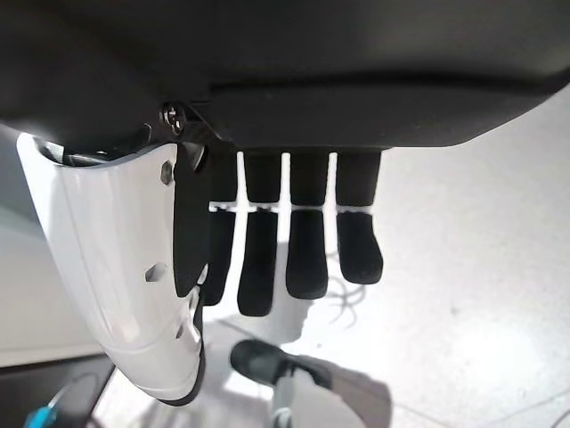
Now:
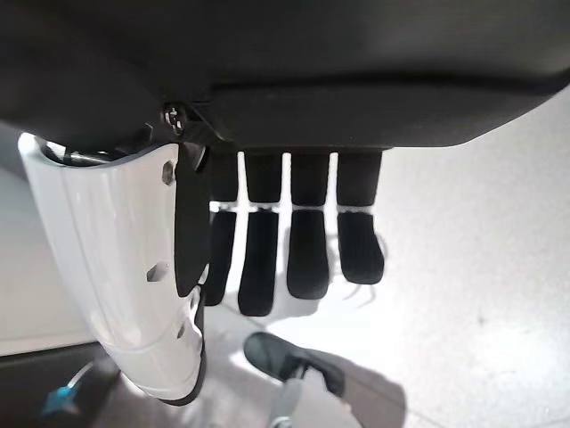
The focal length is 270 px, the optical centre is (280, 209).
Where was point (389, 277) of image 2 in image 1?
[458, 258]
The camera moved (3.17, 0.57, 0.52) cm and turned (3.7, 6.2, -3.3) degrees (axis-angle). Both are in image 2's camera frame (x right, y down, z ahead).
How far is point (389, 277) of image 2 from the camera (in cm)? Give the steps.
In image 1: (458, 258)
Lens distortion: small
Without the rotation = (458, 258) rotated by (-3.7, -6.2, 3.3) degrees = (418, 282)
Shift in x = 418 - 389 = 29 px
Pixels from centre = 418 - 280 = 138 px
Depth = (focal length * move right - pixels from centre * move ahead) / shift = (270 * 3.17 - 138 * 0.52) / 29 = (855.9 - 71.76) / 29 = 784.14 / 29 = 27.0 cm
